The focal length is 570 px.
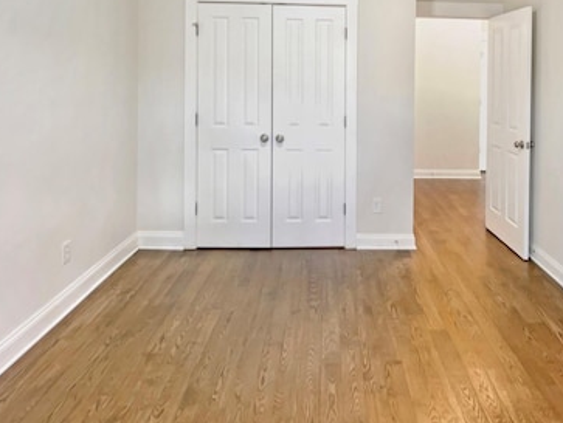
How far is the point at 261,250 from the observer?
16.0 ft

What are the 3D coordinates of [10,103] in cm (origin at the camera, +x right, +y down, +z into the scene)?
(-128, -53, 289)

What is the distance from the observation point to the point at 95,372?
2.85m

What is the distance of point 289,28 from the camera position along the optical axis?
15.1 feet

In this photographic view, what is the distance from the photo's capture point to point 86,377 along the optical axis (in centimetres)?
281

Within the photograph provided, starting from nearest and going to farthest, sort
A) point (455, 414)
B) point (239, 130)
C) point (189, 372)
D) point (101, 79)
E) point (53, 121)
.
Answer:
1. point (455, 414)
2. point (189, 372)
3. point (53, 121)
4. point (101, 79)
5. point (239, 130)

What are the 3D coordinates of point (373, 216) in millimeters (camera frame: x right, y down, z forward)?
(780, 37, 4803)

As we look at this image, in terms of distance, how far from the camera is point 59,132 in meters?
3.43

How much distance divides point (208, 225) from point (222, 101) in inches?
40.8

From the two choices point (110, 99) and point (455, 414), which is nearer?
point (455, 414)

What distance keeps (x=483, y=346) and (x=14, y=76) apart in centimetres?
270

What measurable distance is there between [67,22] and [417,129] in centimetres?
660

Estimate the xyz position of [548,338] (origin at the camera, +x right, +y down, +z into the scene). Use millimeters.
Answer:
(1438, 686, 2990)

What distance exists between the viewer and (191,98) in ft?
15.6

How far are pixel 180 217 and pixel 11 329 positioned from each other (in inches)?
80.6

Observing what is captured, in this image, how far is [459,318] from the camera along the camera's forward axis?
10.9 ft

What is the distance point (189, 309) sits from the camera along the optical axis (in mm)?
3608

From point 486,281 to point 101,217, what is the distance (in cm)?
271

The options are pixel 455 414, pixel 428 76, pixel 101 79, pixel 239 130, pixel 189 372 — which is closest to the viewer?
pixel 455 414

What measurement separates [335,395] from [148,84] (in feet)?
10.5

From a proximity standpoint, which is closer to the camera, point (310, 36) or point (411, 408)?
point (411, 408)

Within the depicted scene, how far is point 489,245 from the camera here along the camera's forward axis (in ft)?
16.1
